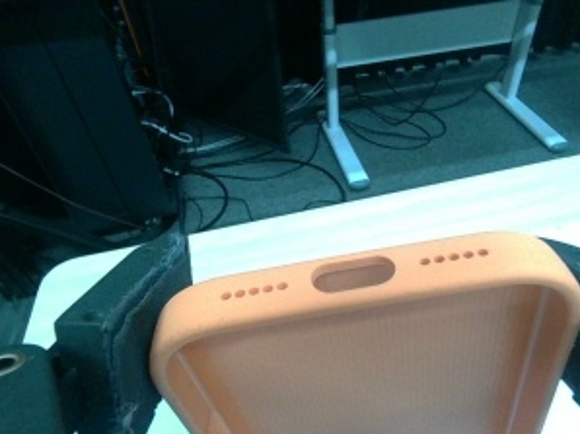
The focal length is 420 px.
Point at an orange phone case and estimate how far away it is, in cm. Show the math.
Pixel: (374, 357)
Opposite edges: (152, 349), (569, 349)
Apparent span = 569 - 152 = 417 px
Physical span ~ 7.0 cm
Distance from the camera = focal length * physical span / apparent span = 420 * 7.0 / 417 = 7.1 cm
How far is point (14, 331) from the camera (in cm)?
107.4
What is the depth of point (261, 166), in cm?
153.9
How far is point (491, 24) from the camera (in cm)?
152.6
